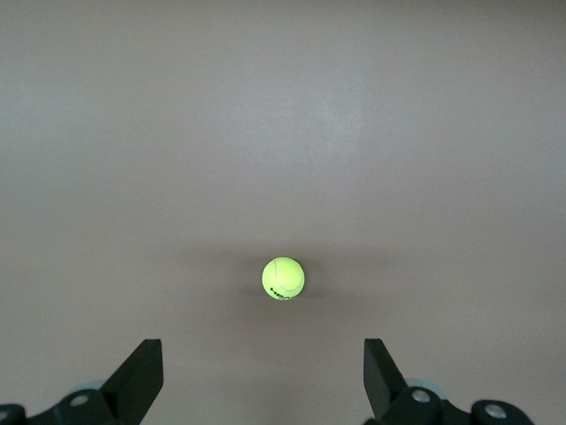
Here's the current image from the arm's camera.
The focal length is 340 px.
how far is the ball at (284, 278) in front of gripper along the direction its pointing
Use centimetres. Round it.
33 cm

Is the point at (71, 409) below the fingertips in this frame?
yes

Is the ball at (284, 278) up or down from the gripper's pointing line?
down

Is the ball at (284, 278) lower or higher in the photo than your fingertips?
higher

